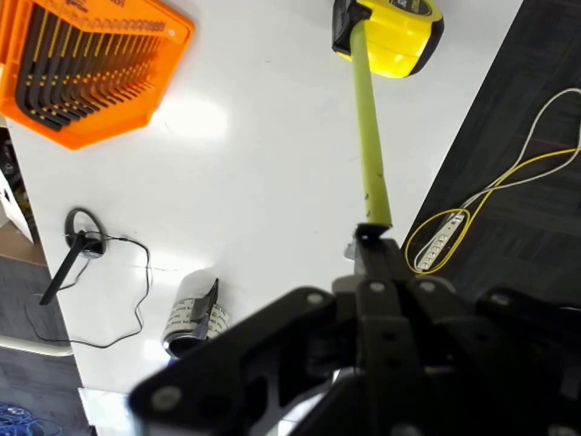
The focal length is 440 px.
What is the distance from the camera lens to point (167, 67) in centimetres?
40.2

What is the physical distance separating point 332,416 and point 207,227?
48.1 centimetres

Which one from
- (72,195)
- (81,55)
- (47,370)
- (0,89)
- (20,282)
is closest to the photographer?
(81,55)

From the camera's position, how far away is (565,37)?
1350mm

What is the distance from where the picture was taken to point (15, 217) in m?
1.282

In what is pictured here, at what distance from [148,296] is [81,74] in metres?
0.345

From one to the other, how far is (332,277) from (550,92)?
51.07 inches

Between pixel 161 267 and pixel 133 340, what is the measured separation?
0.667 feet

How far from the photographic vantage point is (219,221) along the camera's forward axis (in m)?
0.543

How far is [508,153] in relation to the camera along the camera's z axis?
5.369 feet

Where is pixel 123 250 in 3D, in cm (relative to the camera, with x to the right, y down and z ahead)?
(-22.0, 4.3, 58.8)

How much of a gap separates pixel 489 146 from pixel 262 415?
5.643 feet

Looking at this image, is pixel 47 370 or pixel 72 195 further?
pixel 47 370

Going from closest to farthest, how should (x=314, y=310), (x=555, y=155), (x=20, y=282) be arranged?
1. (x=314, y=310)
2. (x=555, y=155)
3. (x=20, y=282)

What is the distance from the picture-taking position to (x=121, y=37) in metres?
0.388

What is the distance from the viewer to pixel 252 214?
530 mm

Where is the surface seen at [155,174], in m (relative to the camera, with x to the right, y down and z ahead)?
(-0.153, -0.049, 0.502)

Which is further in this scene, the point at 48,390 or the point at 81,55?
the point at 48,390

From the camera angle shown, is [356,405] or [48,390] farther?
[48,390]

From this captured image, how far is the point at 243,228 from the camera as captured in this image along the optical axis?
1.790 ft

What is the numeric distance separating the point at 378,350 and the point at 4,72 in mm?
458

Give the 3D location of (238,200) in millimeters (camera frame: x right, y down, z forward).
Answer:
(-60, -21, 517)

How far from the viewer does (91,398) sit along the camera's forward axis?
883mm
